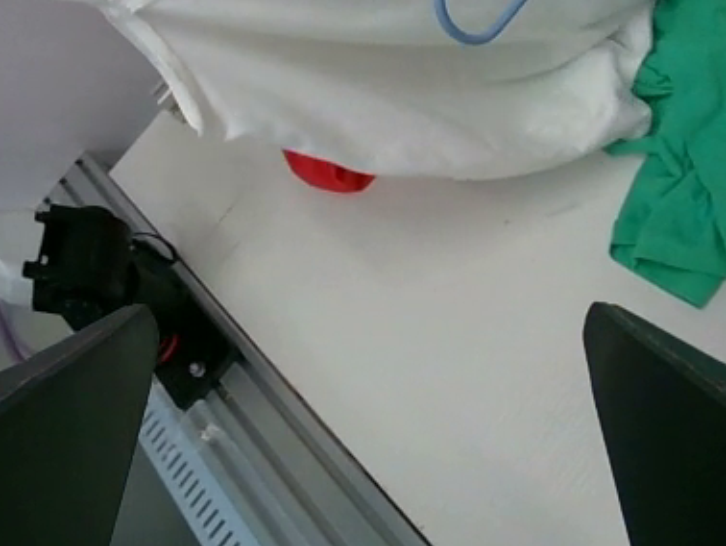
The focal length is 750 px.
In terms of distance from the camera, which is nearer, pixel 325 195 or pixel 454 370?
pixel 454 370

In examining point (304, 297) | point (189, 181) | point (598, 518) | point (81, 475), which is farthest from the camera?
point (189, 181)

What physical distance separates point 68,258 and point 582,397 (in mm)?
383

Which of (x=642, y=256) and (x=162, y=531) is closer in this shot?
(x=642, y=256)

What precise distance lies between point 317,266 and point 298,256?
0.025 m

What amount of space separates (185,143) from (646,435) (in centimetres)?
74.8

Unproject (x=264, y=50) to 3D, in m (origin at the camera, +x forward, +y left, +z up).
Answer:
(0.394, 0.053, 0.118)

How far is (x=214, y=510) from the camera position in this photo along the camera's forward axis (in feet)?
1.916

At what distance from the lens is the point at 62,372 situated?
0.109m

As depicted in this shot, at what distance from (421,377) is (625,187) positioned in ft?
0.641

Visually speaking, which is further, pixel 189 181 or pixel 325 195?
pixel 189 181

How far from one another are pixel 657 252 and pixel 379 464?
234 mm

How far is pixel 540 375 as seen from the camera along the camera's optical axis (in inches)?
19.37

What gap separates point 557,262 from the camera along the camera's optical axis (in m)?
0.518

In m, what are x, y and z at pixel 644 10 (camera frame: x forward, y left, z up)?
(0.499, -0.193, 0.180)

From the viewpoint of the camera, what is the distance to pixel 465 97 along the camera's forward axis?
47.3cm

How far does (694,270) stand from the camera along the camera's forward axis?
454 millimetres

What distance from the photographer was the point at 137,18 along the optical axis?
35.5 cm

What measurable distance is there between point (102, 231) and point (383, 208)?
0.225 metres

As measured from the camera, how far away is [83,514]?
0.118m

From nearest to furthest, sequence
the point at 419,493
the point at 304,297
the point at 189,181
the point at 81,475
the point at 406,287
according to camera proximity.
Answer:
the point at 81,475 → the point at 419,493 → the point at 406,287 → the point at 304,297 → the point at 189,181

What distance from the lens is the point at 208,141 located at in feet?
2.581

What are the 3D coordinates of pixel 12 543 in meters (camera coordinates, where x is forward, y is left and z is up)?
(0.096, 0.044, -0.034)
